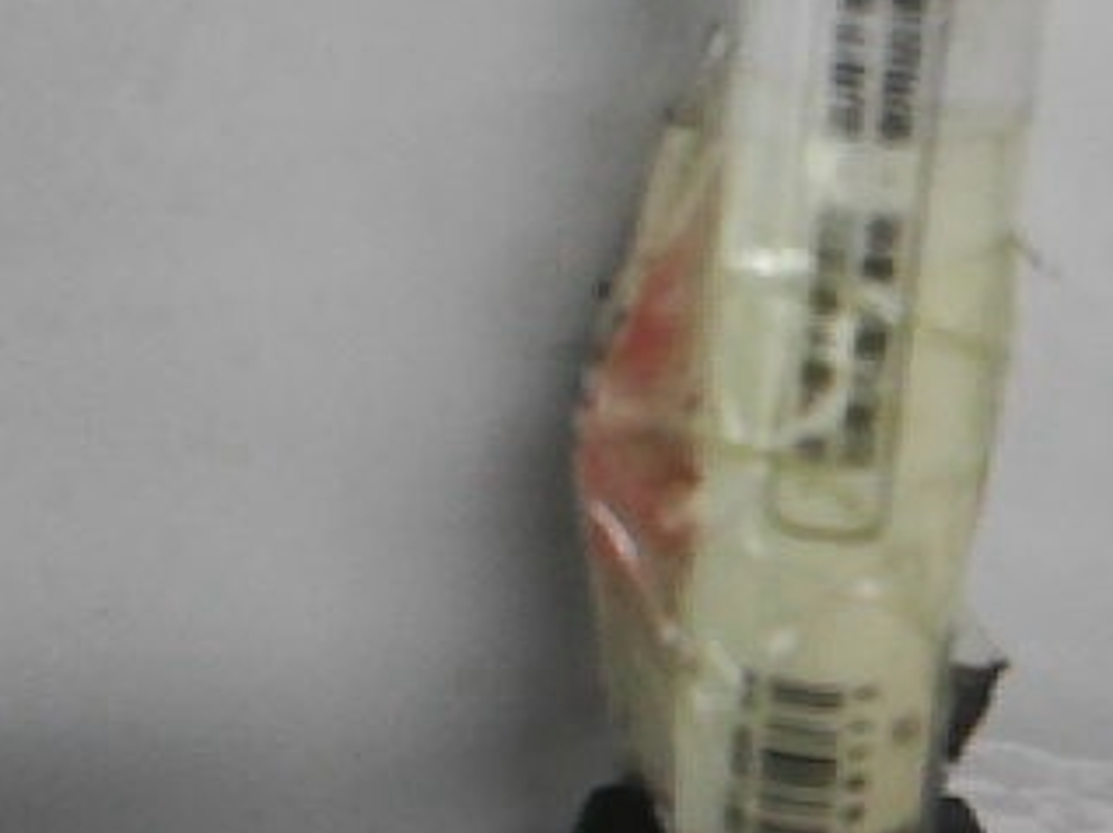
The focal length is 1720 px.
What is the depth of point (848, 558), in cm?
9.1
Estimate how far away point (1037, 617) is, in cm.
13.0
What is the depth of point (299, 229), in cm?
11.0
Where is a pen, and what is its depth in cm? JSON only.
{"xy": [869, 292], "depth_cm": 8.9}
